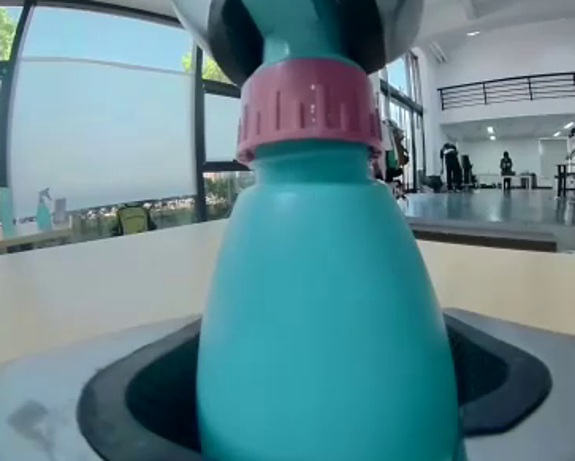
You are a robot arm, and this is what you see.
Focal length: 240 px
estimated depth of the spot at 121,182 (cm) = 198.7
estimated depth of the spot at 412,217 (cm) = 297.8
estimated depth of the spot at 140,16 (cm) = 164.4
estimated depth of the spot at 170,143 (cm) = 220.0
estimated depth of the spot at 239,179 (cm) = 276.2
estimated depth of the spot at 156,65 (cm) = 192.4
